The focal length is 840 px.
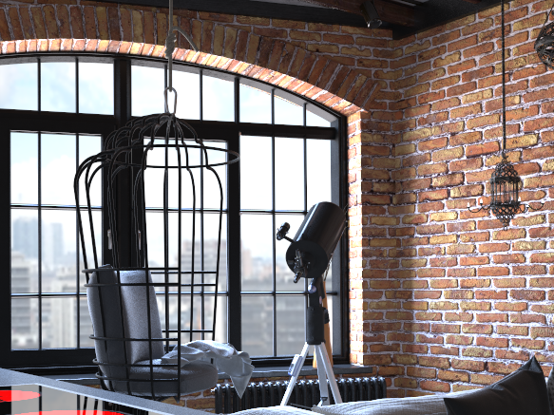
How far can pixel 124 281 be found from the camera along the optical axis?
11.2 ft

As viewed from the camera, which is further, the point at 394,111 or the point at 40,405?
the point at 394,111

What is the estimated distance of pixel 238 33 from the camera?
16.8ft

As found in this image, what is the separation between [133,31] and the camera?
4887 millimetres

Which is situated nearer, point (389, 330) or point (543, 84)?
point (543, 84)

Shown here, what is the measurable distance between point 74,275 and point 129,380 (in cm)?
3954

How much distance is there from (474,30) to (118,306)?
2.80 metres

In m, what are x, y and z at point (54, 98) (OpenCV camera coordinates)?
(-11.00, -5.38, 42.07)

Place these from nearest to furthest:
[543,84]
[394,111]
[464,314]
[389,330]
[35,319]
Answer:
[543,84], [464,314], [389,330], [394,111], [35,319]

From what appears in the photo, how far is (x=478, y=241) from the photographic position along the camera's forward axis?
4.82 m

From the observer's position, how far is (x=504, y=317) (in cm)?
464

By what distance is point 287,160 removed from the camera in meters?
43.4

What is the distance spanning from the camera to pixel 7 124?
4.88 meters

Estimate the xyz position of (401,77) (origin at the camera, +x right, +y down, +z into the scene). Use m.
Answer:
(0.78, -0.81, 5.40)

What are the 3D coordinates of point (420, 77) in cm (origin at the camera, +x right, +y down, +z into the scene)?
(88, -79, 526)

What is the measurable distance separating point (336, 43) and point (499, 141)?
1.23 metres

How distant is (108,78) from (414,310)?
39.4 m

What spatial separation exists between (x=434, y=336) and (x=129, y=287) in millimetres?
2267

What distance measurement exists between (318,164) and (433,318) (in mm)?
38405

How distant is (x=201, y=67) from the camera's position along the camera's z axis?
5.26m

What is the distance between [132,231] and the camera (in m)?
5.06

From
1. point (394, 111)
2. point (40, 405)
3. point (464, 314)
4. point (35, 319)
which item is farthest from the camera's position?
point (35, 319)

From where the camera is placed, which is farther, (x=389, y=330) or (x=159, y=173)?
(x=159, y=173)
